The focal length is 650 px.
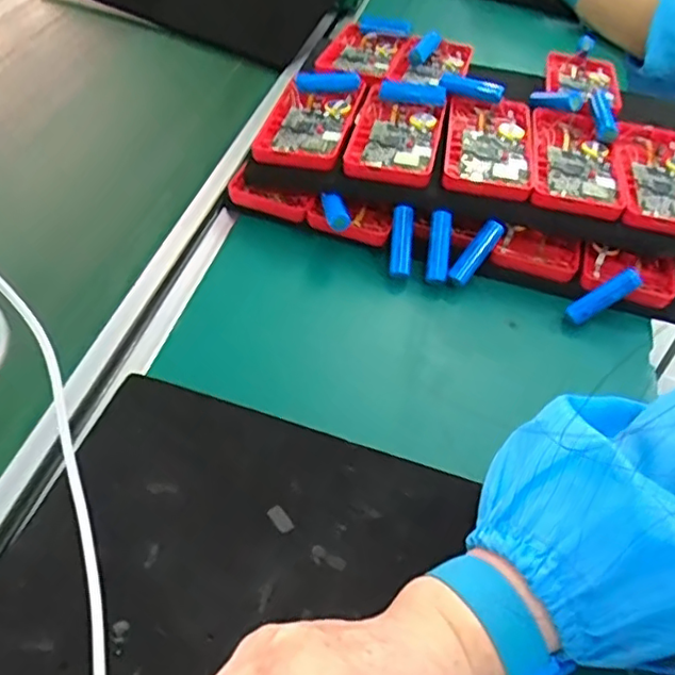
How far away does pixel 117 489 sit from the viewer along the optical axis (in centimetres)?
32.3

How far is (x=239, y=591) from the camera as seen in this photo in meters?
0.297

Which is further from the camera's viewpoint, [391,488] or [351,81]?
[351,81]

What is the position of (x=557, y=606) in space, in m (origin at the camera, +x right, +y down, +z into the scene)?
(0.086, 0.105, 0.254)

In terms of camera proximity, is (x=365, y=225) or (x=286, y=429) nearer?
(x=286, y=429)

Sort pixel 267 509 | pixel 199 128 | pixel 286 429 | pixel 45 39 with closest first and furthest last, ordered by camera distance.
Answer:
pixel 267 509 → pixel 286 429 → pixel 199 128 → pixel 45 39

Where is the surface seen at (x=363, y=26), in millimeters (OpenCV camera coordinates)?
(24, -286, 596)

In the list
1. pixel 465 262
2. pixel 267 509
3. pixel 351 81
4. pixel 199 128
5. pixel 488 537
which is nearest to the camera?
pixel 488 537

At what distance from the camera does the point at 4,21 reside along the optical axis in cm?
66.2

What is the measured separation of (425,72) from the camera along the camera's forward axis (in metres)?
0.554

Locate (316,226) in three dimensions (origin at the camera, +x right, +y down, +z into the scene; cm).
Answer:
(-1.5, -8.0, 46.7)

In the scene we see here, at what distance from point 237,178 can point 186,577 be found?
28.5cm

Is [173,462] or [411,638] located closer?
[411,638]

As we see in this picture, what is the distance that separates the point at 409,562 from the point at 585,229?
26.8 centimetres

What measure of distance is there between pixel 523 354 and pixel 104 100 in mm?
429

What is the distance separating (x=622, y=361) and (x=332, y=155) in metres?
0.244

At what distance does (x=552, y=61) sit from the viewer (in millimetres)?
589

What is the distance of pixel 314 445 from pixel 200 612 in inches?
3.94

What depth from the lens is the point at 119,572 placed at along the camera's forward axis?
0.975 feet

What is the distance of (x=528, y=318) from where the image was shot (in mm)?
439

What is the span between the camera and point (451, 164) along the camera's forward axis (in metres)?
0.455

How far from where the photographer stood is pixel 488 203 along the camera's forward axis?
45.1 cm

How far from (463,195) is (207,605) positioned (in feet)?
1.014
